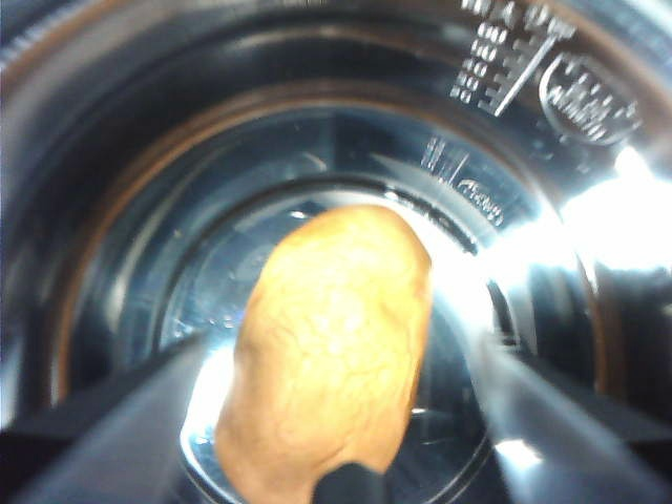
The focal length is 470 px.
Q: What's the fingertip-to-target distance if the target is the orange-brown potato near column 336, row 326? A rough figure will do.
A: about 3 centimetres
